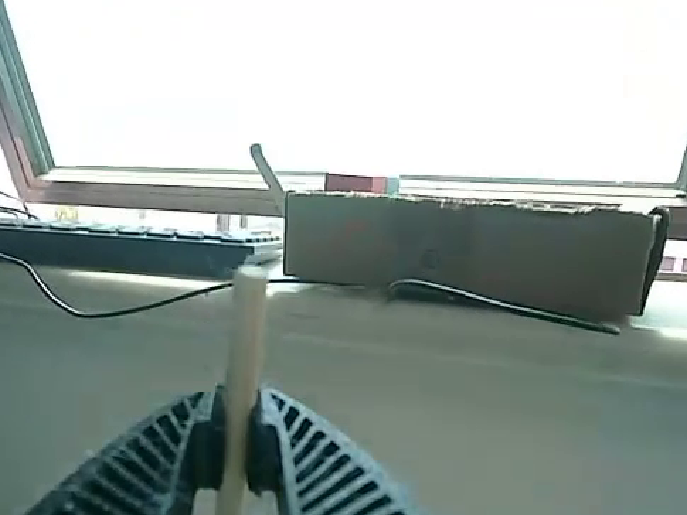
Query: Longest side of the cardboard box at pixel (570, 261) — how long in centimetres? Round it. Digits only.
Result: 17
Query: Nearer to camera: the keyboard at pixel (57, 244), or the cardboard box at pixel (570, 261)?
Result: cardboard box
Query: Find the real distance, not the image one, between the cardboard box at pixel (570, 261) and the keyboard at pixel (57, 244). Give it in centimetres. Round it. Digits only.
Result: 29
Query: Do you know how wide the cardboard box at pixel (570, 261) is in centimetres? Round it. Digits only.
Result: 4
